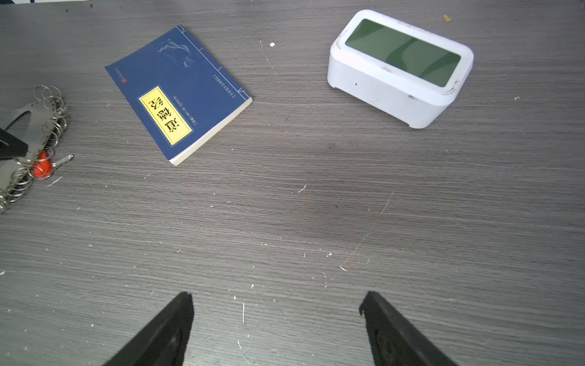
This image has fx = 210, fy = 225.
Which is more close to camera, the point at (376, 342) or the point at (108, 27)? That would be the point at (376, 342).
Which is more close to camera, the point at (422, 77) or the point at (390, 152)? That would be the point at (422, 77).
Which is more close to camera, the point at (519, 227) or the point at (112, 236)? That would be the point at (519, 227).
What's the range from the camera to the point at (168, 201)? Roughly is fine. The camera is 25 cm from the point at (168, 201).
